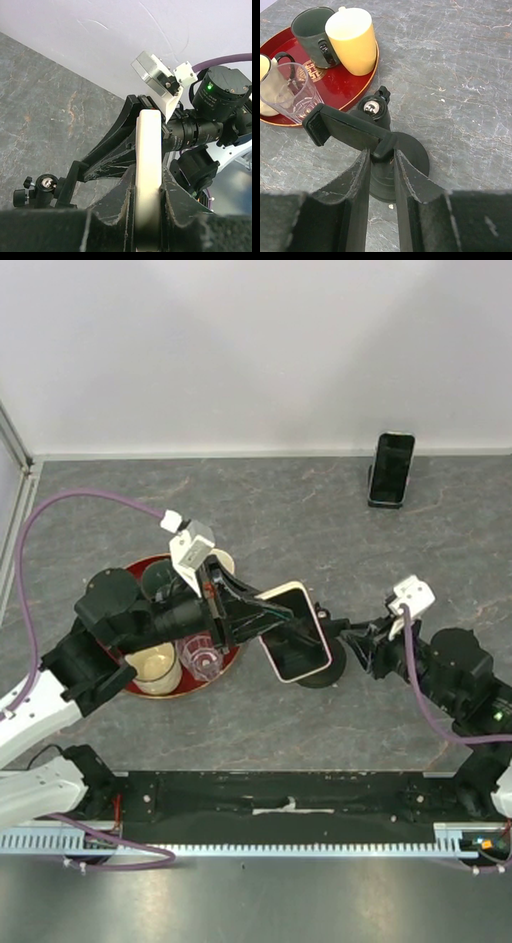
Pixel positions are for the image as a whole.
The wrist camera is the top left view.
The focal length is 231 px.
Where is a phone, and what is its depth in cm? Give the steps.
Position in the image: (149, 140)
Opposite edges: (135, 190), (159, 191)
Size in pixels = √((159 - 135)² + (191 - 190)²) = 24 px
Physical size ≈ 1.1 cm
Distance from the camera = focal length · physical size / size in pixels = 231 · 1.1 / 24 = 10.6 cm
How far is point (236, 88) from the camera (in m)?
0.277
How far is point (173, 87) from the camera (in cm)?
24.9
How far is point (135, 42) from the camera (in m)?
0.696
